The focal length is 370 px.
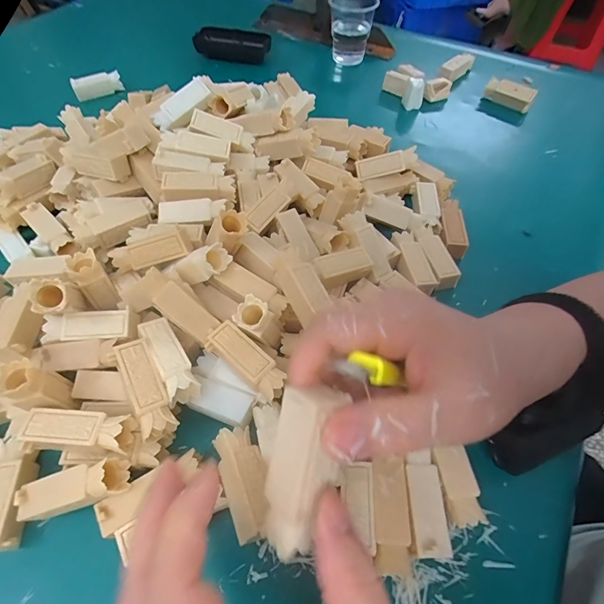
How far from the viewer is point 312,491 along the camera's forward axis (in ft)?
0.452

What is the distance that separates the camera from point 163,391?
23.1cm

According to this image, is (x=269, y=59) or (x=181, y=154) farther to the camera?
(x=269, y=59)

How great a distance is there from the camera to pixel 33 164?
33.9cm

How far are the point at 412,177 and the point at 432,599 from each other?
346 mm

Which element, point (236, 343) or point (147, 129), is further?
point (147, 129)

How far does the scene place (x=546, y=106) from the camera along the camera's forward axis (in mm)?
467

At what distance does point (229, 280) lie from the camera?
27.8 centimetres

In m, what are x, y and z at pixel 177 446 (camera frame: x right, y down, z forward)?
(-0.084, 0.098, 0.248)

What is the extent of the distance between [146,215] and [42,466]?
0.200 meters

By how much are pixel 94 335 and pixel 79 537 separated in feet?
0.416

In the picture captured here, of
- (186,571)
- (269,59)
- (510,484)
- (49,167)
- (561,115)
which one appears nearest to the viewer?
(186,571)

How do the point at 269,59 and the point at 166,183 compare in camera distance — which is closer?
the point at 166,183

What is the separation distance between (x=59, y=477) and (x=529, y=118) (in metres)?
0.591

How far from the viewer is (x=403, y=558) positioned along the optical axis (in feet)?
0.645

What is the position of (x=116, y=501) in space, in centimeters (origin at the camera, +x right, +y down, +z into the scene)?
(-10.8, 11.6, 21.3)

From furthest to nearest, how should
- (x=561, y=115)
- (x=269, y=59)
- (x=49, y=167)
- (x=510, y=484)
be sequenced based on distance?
(x=269, y=59) → (x=561, y=115) → (x=49, y=167) → (x=510, y=484)

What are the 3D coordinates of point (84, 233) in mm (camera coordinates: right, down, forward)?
(-176, -56, 297)

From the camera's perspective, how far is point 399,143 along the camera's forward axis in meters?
0.454

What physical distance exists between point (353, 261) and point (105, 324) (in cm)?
18.8

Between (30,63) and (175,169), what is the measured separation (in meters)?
0.948

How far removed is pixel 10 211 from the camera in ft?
1.044

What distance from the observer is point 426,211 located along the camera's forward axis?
0.351 m
